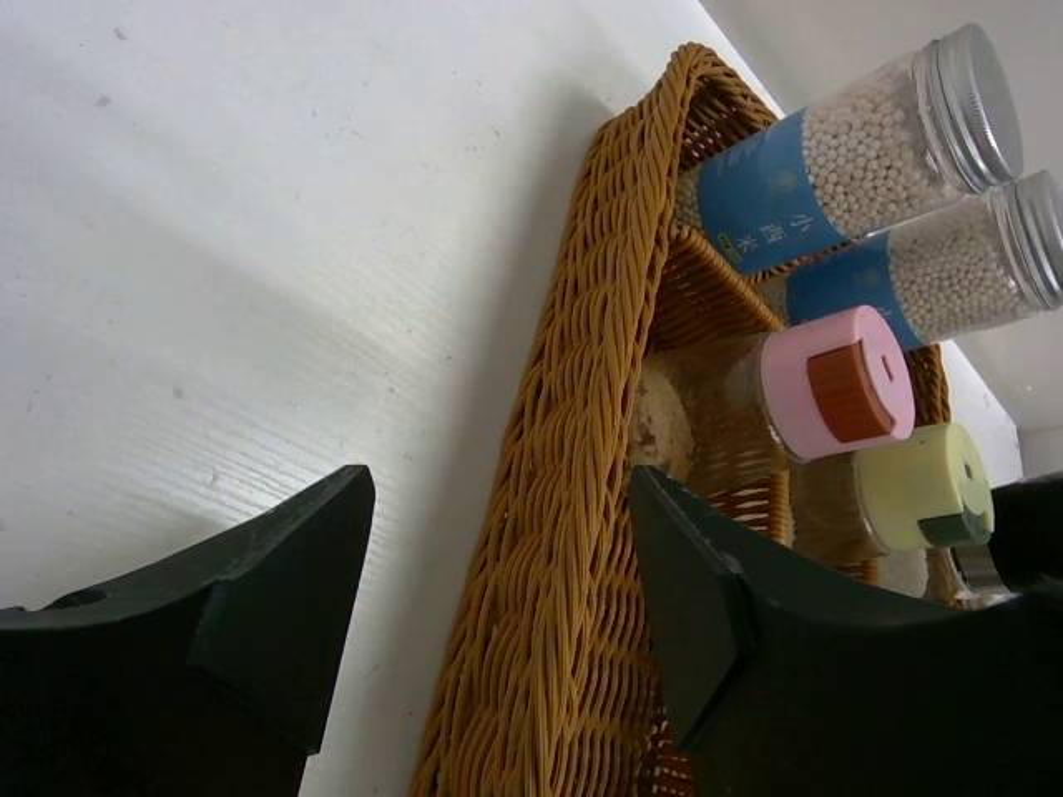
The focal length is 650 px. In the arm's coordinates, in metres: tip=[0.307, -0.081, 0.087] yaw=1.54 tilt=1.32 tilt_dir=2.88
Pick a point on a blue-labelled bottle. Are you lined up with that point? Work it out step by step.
Blue-labelled bottle: pixel (920, 133)
Going straight down, the gripper lands at: (345, 522)
Error right in the image ≈ 0.133 m
Error up in the image ≈ 0.133 m
Image right, in the arm's axes = (cos(yaw), sin(yaw)) = (cos(1.54), sin(1.54)) = (0.031, 1.000)
Image up, in the arm's axes = (-sin(yaw), cos(yaw)) = (-1.000, 0.031)
Move = error right * image right + error up * image up = 0.133 * (0.031, 1.000) + 0.133 * (-1.000, 0.031) = (-0.129, 0.137) m
Target = tip + move = (0.307, -0.081) + (-0.129, 0.137) = (0.178, 0.056) m
Distance to move = sqrt((-0.129)^2 + 0.137^2) = 0.188 m
Lined up (within 0.02 m)? 0.188 >= 0.02, so no
